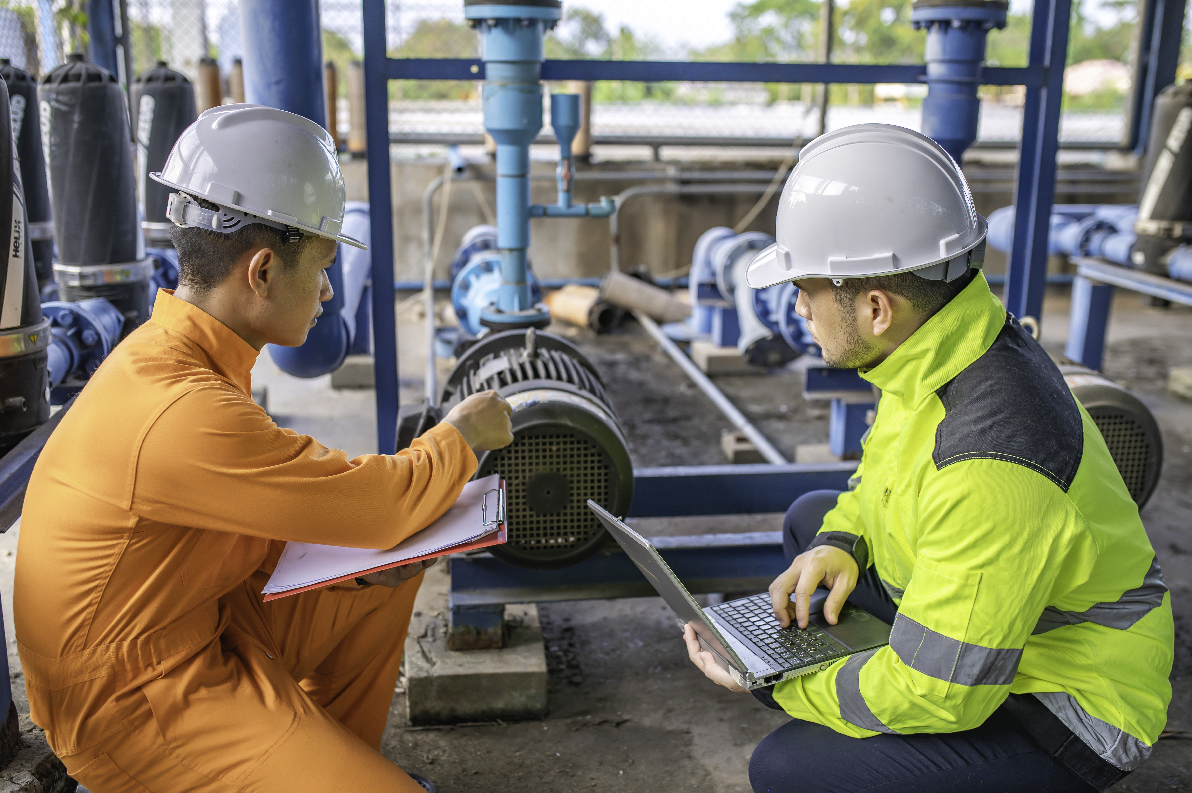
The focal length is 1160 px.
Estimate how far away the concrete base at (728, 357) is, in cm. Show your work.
Endpoints: (690, 353), (766, 372)
Real size: about 34.5 cm
Size in pixels = sqrt((766 - 690)^2 + (372 - 353)^2) = 78 px
Depth = focal length * real size / size in pixels = 1160 * 34.5 / 78 = 513.1 cm
